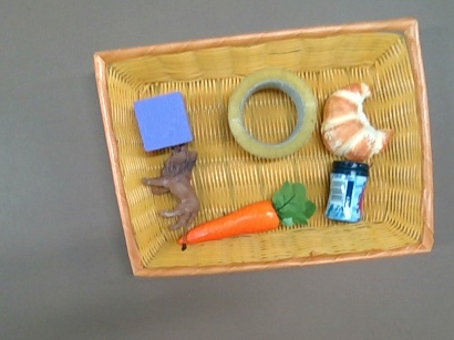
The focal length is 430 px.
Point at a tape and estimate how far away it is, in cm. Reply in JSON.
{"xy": [266, 79], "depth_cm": 52.9}
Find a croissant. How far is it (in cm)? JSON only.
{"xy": [349, 136], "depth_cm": 54.1}
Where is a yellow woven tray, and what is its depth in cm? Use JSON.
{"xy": [377, 53], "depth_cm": 53.4}
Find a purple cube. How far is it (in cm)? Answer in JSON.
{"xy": [162, 117], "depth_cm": 52.2}
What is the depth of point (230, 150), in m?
0.586
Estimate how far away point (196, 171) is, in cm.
59.2
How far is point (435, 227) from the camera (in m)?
0.589
